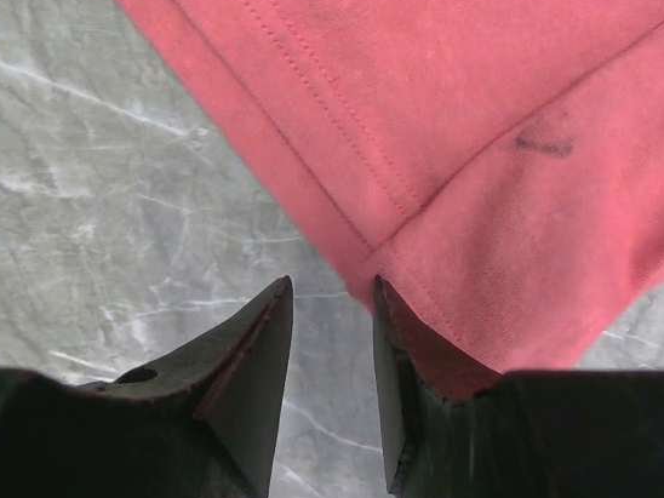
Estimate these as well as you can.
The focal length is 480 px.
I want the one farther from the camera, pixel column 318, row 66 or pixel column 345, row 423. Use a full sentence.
Looking at pixel column 318, row 66 and pixel column 345, row 423, the one further back is pixel column 345, row 423.
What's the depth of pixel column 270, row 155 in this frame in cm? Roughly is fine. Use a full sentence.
From where the picture was taken, pixel column 270, row 155 is about 14 cm away.
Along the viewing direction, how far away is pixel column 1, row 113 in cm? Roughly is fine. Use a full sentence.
The estimated depth of pixel column 1, row 113 from the camera is 14 cm.
